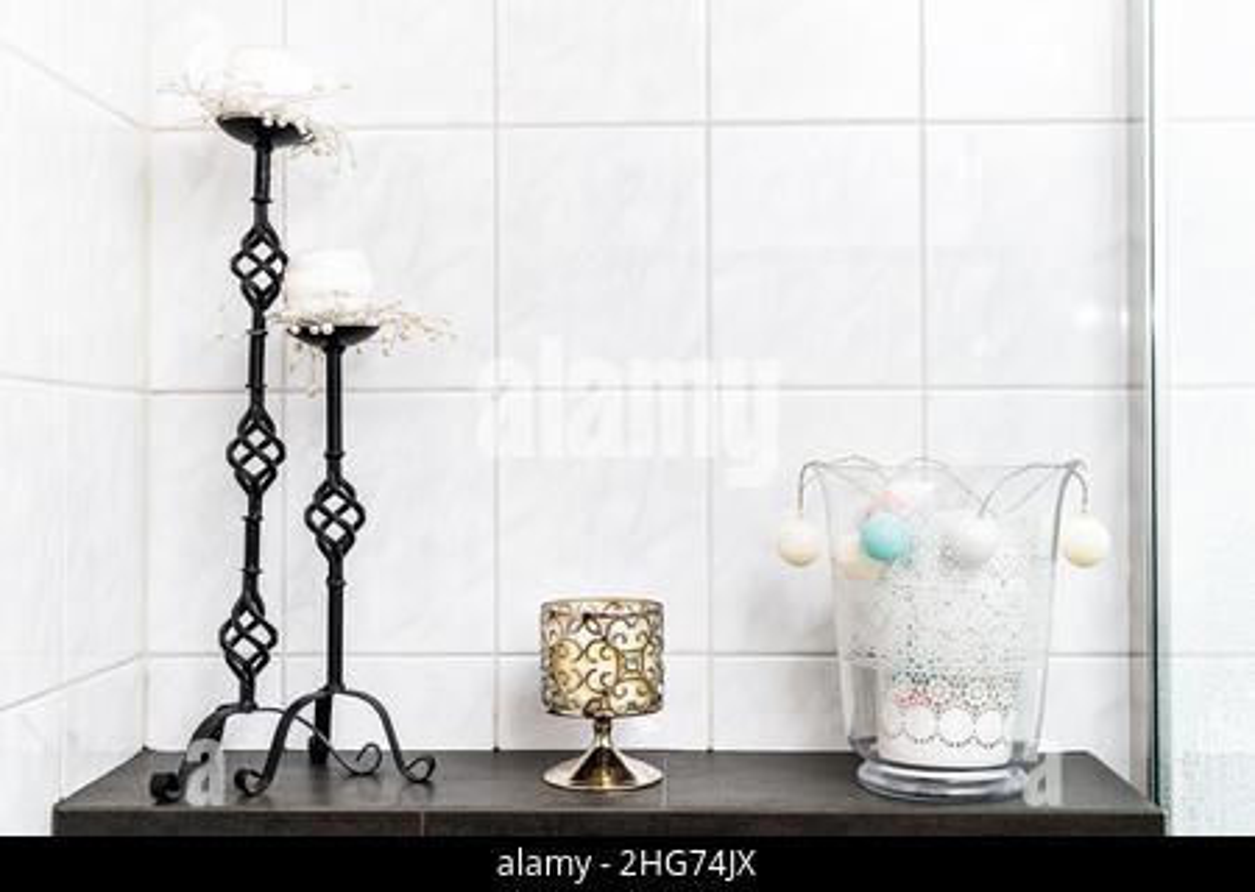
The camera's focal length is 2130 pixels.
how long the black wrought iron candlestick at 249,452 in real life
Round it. About 0.6 meters.
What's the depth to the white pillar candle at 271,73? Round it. About 1.9 meters.
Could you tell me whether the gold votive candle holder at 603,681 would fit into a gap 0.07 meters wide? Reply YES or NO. NO.
